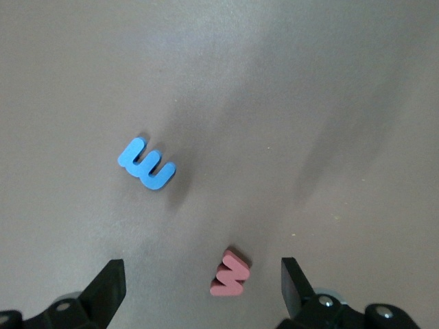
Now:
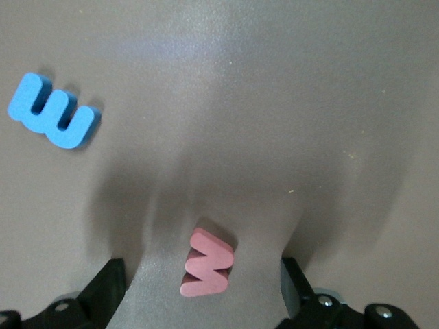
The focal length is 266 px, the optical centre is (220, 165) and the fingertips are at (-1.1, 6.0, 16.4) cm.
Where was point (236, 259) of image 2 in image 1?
[251, 274]
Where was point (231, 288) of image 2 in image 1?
[245, 293]
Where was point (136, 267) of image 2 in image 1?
[183, 272]
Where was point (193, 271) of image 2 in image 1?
[220, 278]
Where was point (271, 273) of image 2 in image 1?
[272, 286]
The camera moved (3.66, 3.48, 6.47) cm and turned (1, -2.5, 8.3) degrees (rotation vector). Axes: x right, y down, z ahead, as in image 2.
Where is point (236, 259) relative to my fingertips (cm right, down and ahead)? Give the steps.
Match in image 1: (251, 274)
Lens distortion: small
Without the rotation = (251, 274) rotated by (-1, 2.5, -8.3) degrees = (279, 274)
Parallax in x = 279 - 236 = 43 px
Pixels from centre = 279 - 220 = 59 px
Depth = (focal length * move right - pixels from centre * move ahead) / parallax = (266 * 3.66 - 59 * 6.47) / 43 = (973.56 - 381.73) / 43 = 591.83 / 43 = 13.8 cm
Right of the camera = (x - centre x) * depth / focal length = (236 - 220) * 13.8 / 266 = 0.8 cm
Down from the camera = (y - centre y) * depth / focal length = (259 - 165) * 13.8 / 266 = 4.9 cm
From the fingertips = (right, down, depth) - fingertips = (0.8, 4.9, 13.8) - (-1.1, 6.0, 16.4) = (1.9, -1.1, -2.6) cm
Between the fingers? maybe
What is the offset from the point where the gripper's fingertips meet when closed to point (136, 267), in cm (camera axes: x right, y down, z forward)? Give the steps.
Match in image 1: (183, 272)
Lens distortion: small
Without the rotation = (183, 272) rotated by (-1, 2.5, -8.3) degrees = (211, 280)
Parallax in x = 211 - 136 = 75 px
Pixels from centre = 211 - 220 = -9 px
Depth = (focal length * move right - pixels from centre * move ahead) / parallax = (266 * 3.66 - (-9) * 6.47) / 75 = (973.56 - (-58.23)) / 75 = 1031.79 / 75 = 13.8 cm
Right of the camera = (x - centre x) * depth / focal length = (136 - 220) * 13.8 / 266 = -4.4 cm
Down from the camera = (y - centre y) * depth / focal length = (267 - 165) * 13.8 / 266 = 5.3 cm
From the fingertips = (right, down, depth) - fingertips = (-4.4, 5.3, 13.8) - (-1.1, 6.0, 16.4) = (-3.3, -0.7, -2.6) cm
Between the fingers? maybe
